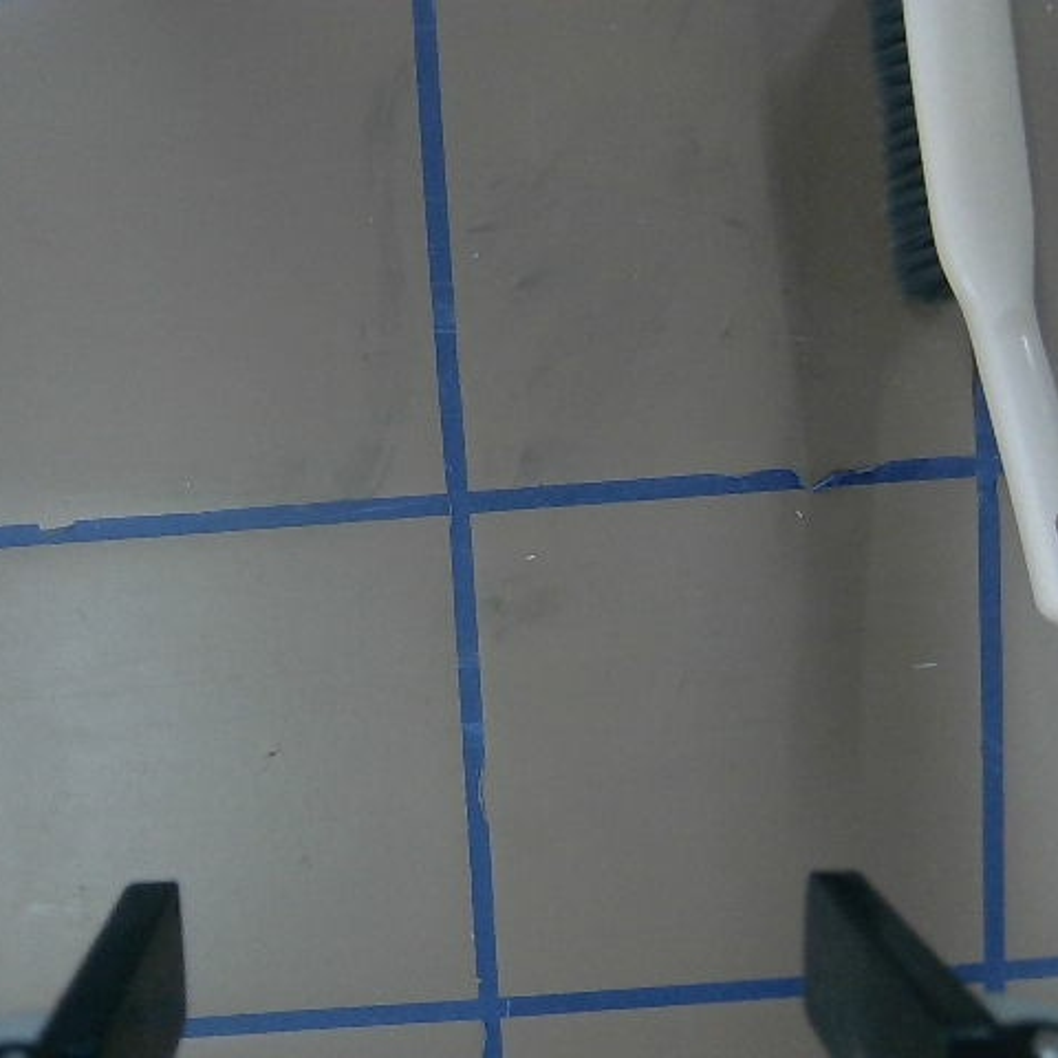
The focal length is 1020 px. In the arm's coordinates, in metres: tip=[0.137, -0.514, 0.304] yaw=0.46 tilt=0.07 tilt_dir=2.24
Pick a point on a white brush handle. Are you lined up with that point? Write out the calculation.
White brush handle: pixel (959, 38)
Going straight down, the gripper lands at: (451, 639)
Gap right in the picture ~ 0.198 m
Gap up in the picture ~ 0.239 m
Picture right, in the arm's axes = (cos(yaw), sin(yaw)) = (cos(0.46), sin(0.46)) = (0.896, 0.444)
Picture up, in the arm's axes = (-sin(yaw), cos(yaw)) = (-0.444, 0.896)
Move = gap right * picture right + gap up * picture up = 0.198 * (0.896, 0.444) + 0.239 * (-0.444, 0.896) = (0.071, 0.302) m
Goal = tip + move = (0.137, -0.514) + (0.071, 0.302) = (0.208, -0.212) m
Distance to move = sqrt(0.071**2 + 0.302**2) = 0.310 m
Lined up (within 0.02 m)? 0.310 >= 0.02, so no
